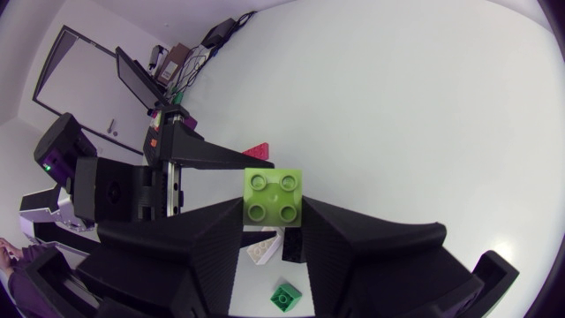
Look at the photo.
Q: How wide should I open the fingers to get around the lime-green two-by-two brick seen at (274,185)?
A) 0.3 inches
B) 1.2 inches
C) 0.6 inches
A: B
